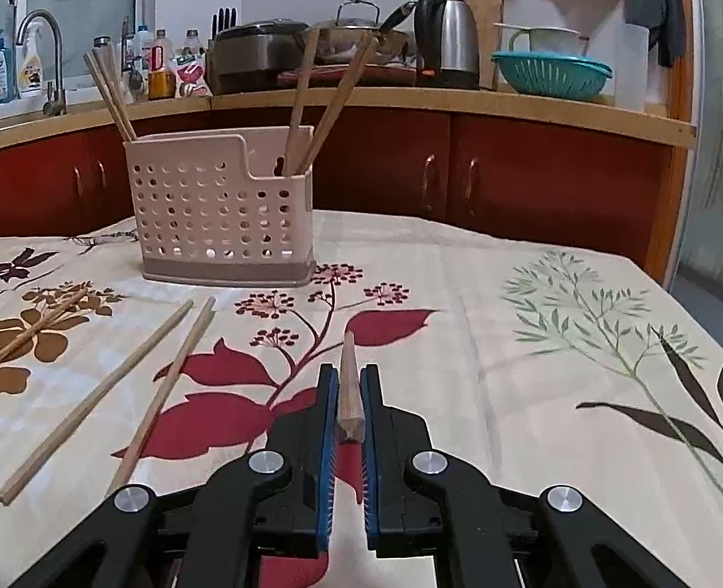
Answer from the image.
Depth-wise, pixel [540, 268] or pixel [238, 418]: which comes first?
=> That would be pixel [238, 418].
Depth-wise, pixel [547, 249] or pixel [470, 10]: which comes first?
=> That would be pixel [547, 249].
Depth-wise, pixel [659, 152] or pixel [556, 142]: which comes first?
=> That would be pixel [659, 152].
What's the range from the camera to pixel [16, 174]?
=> I'd estimate 68.5 cm.
